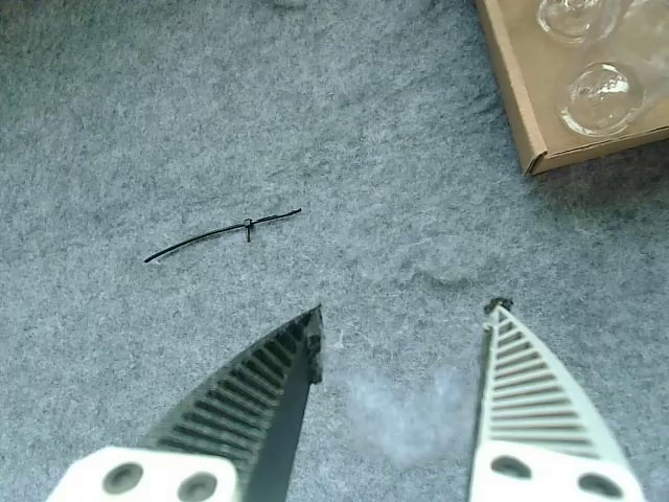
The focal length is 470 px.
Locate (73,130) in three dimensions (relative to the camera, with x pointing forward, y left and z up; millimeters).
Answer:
(327, 180, 83)

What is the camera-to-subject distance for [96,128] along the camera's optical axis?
0.322 meters

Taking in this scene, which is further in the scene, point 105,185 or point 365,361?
point 105,185

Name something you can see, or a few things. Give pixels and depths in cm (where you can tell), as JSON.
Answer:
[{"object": "box", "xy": [523, 116], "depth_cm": 21.0}, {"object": "thin black tie", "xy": [249, 224]}]

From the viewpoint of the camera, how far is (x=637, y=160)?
0.752 feet

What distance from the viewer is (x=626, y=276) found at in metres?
0.229

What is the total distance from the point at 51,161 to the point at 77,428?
0.603ft

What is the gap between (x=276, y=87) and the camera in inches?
11.21

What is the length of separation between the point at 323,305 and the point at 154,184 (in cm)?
13.8

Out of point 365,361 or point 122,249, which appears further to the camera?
point 122,249

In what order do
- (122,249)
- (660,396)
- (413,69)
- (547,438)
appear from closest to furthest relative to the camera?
1. (547,438)
2. (660,396)
3. (413,69)
4. (122,249)

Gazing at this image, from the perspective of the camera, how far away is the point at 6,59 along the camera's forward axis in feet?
1.142

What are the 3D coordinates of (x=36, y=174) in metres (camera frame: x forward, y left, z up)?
(0.336, 0.211, 0.054)

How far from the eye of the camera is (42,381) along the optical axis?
1.073 feet

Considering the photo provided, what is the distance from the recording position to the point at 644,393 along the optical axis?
8.80 inches

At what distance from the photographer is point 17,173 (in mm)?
341

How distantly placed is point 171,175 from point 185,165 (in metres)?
0.011

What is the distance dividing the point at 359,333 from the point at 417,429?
0.194 ft
